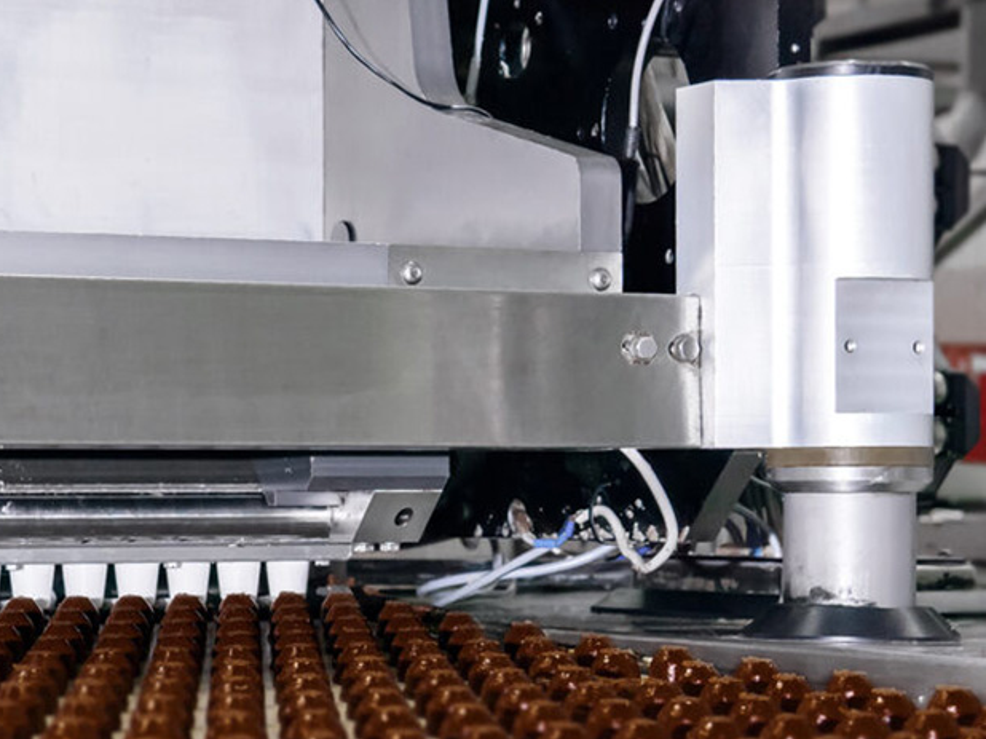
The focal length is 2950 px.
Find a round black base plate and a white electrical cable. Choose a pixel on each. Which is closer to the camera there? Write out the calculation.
Round black base plate: at (851, 624), depth ≈ 226.7 cm
White electrical cable: at (658, 15), depth ≈ 256.8 cm
Comparison: 226.7 < 256.8
Closer: round black base plate
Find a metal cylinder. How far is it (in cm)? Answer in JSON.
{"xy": [812, 254], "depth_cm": 234.3}
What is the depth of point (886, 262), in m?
2.33
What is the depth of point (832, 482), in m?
2.33
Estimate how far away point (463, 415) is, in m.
2.33
